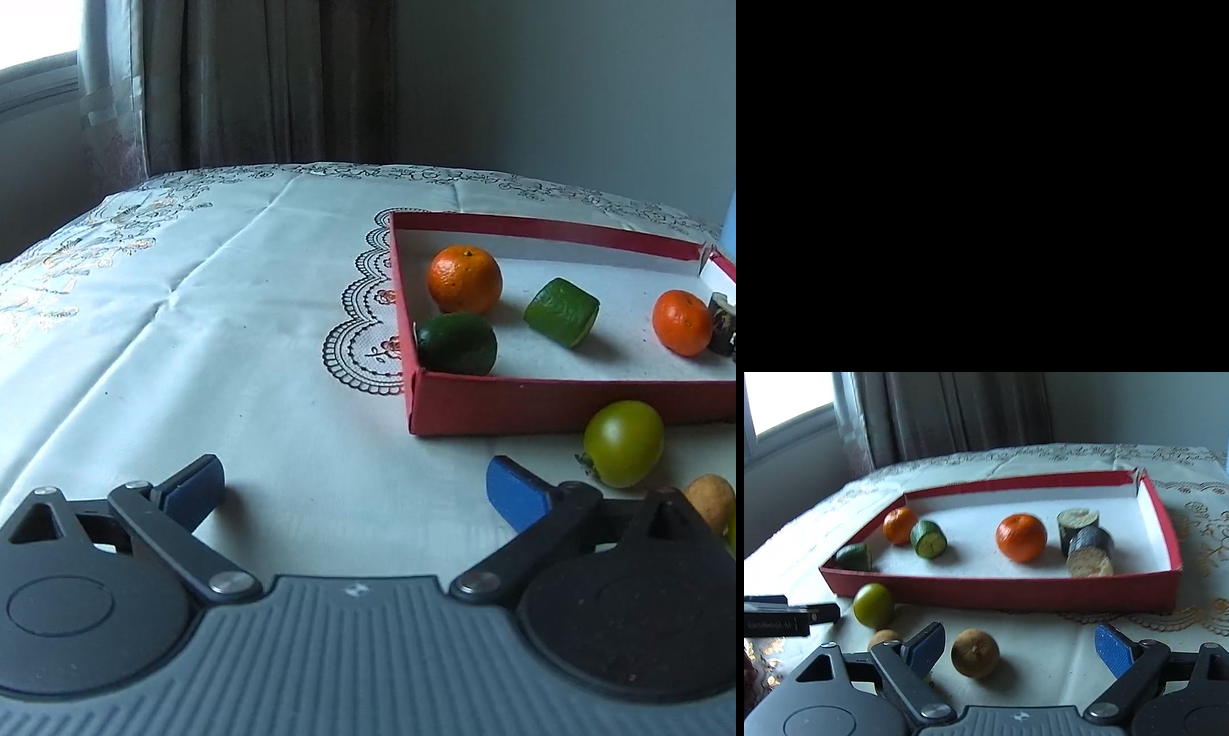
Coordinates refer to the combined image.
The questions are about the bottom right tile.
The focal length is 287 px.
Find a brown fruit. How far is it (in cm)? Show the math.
Location: (975, 651)
Edges: (952, 645), (999, 663)
Apparent span = sqrt((999 - 952)^2 + (663 - 645)^2) = 50 px
Actual span ≈ 2.7 cm
Depth = focal length * actual span / apparent span = 287 * 2.7 / 50 = 15.5 cm
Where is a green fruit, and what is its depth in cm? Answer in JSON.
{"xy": [874, 605], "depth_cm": 18.8}
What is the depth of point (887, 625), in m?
0.201
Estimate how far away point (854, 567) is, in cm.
25.0
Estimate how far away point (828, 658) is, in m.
0.074
